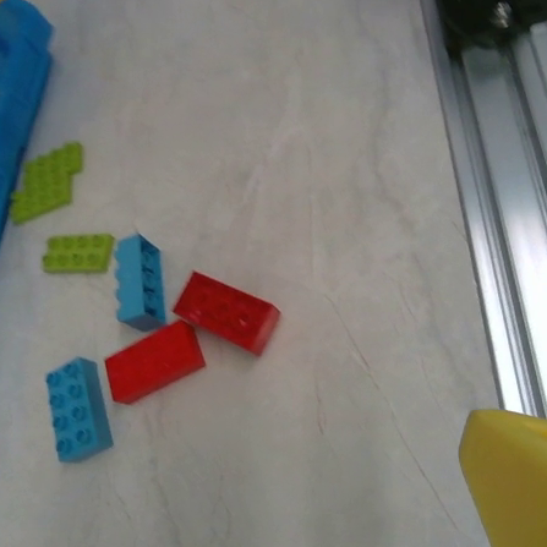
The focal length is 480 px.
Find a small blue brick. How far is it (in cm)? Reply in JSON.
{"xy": [81, 425], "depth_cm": 31.9}
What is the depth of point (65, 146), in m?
0.457
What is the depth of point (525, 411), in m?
0.240
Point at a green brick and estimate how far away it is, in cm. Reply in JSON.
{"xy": [70, 253], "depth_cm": 39.9}
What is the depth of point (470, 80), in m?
0.326
